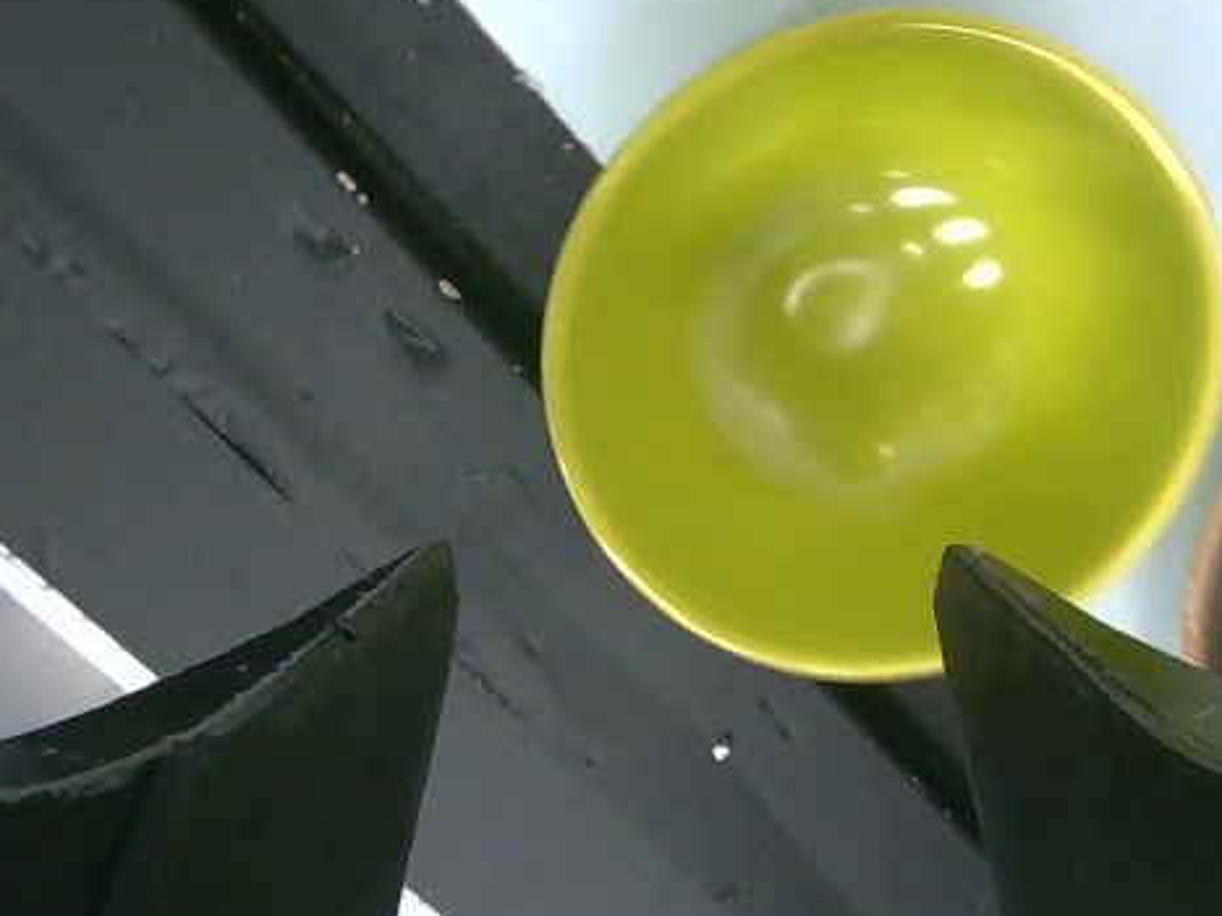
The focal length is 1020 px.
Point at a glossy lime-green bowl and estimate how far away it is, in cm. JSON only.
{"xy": [890, 286], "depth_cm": 20.0}
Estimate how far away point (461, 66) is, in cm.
20.7
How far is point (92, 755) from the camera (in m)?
0.074
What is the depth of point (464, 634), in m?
0.239
